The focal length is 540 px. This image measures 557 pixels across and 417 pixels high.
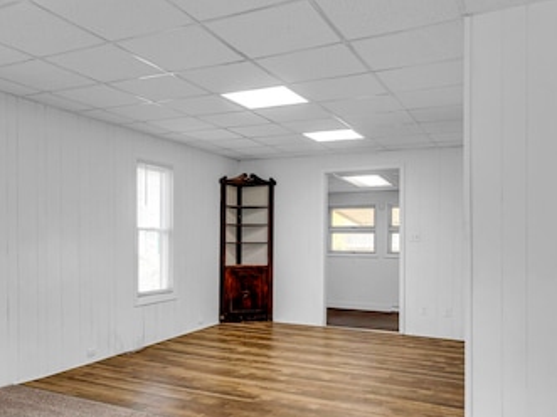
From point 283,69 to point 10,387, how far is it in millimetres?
3348

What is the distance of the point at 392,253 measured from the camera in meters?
9.93

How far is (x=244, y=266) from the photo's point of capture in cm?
780

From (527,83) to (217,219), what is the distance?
5.32 m

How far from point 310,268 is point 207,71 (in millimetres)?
4338

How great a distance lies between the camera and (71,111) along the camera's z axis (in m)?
5.03

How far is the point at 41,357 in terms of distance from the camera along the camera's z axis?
15.0 ft

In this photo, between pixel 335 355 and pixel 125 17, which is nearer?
pixel 125 17

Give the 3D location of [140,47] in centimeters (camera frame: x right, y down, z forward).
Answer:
(-88, -101, 339)

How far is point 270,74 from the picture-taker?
4.06m

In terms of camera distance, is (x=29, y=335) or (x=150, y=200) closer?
(x=29, y=335)

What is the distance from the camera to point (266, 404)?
13.1ft

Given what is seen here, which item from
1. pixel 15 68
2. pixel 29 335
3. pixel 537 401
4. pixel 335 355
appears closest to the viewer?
pixel 537 401

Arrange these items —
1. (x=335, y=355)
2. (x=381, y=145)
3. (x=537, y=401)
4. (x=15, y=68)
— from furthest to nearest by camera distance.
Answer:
(x=381, y=145), (x=335, y=355), (x=15, y=68), (x=537, y=401)

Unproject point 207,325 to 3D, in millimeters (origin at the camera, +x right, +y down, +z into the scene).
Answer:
(-1008, 1645, 7369)

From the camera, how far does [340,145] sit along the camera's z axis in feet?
23.1

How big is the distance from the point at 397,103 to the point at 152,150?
9.39 ft

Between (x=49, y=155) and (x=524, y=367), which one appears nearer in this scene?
(x=524, y=367)

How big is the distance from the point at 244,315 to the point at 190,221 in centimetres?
170

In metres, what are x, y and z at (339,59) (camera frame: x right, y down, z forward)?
(0.38, -0.99, 3.78)

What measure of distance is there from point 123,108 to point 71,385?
8.31ft

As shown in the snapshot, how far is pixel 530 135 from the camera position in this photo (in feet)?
9.26

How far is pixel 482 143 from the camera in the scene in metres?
2.92
